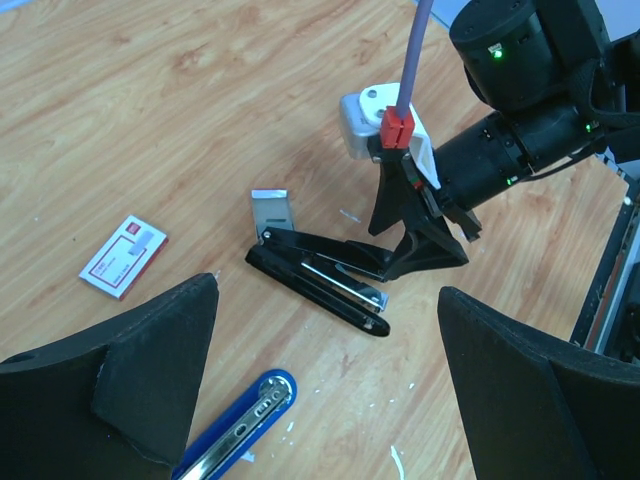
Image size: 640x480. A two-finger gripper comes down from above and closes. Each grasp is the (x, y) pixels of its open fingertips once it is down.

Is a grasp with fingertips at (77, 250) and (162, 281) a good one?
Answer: Yes

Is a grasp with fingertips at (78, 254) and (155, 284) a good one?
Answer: Yes

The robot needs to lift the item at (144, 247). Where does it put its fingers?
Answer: [[96, 241], [156, 275]]

